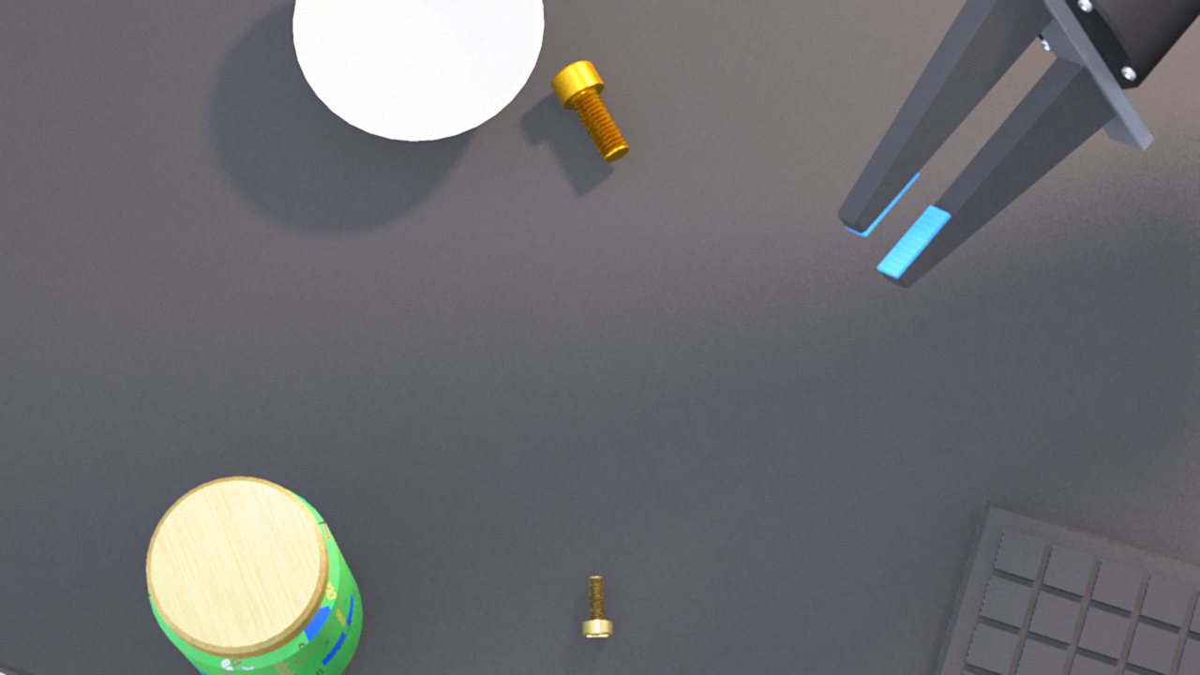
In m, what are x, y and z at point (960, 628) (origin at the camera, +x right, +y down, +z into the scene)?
(0.136, 0.110, 1.030)

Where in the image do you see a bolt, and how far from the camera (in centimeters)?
(596, 611), 104.0 centimeters

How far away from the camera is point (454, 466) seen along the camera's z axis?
1.065 meters

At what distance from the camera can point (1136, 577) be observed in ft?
3.385

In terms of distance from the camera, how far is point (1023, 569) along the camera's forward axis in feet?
3.390

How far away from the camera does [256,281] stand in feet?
3.568

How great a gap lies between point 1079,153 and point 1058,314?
6.9cm

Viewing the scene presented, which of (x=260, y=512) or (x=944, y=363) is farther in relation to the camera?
(x=944, y=363)

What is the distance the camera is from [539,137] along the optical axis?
1103mm

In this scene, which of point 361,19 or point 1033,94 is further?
point 361,19

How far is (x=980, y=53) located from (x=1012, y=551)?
23.1cm

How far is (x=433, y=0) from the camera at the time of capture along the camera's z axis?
1.116 m

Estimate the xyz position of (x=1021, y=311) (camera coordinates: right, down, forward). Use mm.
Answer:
(166, -10, 1080)

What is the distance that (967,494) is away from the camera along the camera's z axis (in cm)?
105.9

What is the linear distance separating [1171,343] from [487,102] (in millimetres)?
287

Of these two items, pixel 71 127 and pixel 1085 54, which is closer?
pixel 1085 54

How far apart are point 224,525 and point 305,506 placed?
0.093ft

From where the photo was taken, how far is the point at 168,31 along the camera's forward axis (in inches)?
44.04
